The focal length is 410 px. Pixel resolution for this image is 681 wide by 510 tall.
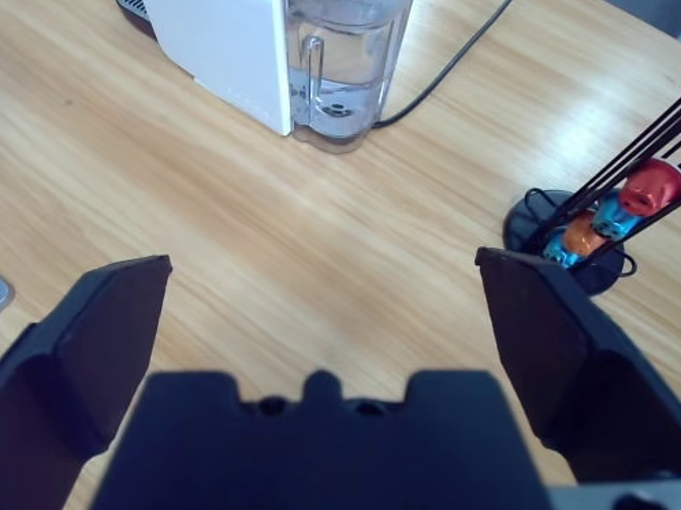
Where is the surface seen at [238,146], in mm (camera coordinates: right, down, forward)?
(-103, -109, 415)

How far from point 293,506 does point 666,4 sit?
7.989 feet

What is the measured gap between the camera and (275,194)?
1.301 ft

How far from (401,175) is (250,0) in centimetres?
19.9

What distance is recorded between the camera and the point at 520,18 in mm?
515

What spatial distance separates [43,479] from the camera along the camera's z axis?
0.226ft

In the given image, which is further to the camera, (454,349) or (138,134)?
(138,134)

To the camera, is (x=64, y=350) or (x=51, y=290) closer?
(x=64, y=350)

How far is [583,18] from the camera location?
523 mm

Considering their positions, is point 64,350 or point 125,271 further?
point 125,271

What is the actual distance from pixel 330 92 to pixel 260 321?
205mm

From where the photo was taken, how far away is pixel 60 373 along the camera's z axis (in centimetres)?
7.0

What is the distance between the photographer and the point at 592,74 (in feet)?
1.595

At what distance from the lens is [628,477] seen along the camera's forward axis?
67mm

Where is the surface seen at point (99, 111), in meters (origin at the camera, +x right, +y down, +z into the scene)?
(-0.250, -0.148, 0.420)

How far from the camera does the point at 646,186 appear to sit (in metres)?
0.262

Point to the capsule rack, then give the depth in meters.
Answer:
[603,211], 0.295 meters
